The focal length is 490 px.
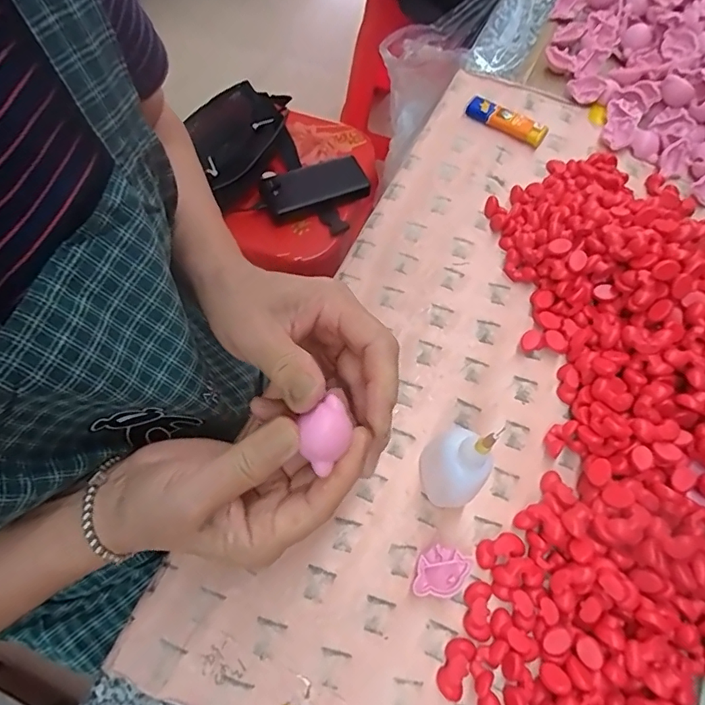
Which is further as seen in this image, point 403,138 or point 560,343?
point 403,138

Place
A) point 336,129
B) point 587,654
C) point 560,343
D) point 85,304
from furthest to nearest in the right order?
point 336,129
point 560,343
point 587,654
point 85,304

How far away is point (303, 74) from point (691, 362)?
7.074ft

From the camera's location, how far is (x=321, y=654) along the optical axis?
0.928ft

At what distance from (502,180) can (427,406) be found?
0.759ft

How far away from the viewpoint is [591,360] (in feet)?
1.138

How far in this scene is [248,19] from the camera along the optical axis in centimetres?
205.8

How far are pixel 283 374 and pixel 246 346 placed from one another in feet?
0.100

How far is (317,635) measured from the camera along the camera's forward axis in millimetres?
287

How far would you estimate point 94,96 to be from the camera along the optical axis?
22.1 centimetres

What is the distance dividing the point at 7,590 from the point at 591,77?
0.634 m

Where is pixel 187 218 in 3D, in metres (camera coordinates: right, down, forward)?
(-0.105, -0.086, 0.314)

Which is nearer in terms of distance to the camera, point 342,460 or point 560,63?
point 342,460

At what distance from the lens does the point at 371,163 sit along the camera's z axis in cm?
83.3

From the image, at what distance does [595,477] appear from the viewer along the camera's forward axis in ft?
1.038

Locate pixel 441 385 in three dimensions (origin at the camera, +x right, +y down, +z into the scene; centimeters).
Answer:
(6.5, 2.4, 36.1)

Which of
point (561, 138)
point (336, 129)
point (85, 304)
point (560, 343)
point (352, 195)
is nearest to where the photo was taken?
point (85, 304)

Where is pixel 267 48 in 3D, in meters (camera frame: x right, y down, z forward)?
(-0.360, -1.281, 2.070)

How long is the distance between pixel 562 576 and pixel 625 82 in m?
0.487

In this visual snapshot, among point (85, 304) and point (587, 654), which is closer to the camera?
point (85, 304)

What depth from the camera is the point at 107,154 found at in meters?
0.232

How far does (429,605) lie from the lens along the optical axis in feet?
0.977

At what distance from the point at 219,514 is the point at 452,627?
15.8 cm
